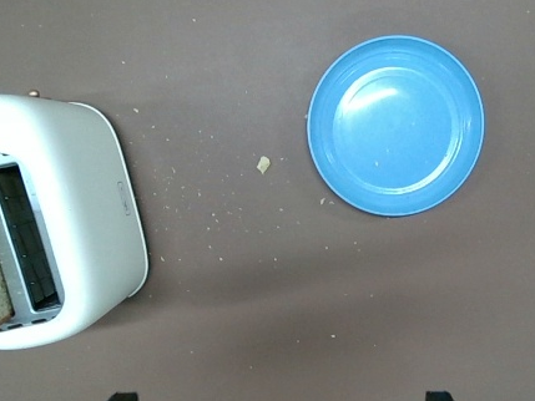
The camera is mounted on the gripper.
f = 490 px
Horizontal direction for moving the toaster to the blue plate located at (x=394, y=115)? (left/right) Answer: right
is the blue plate located at (x=394, y=115) narrow enough for a gripper opening of 25 cm? Reply YES or NO. Answer: YES.
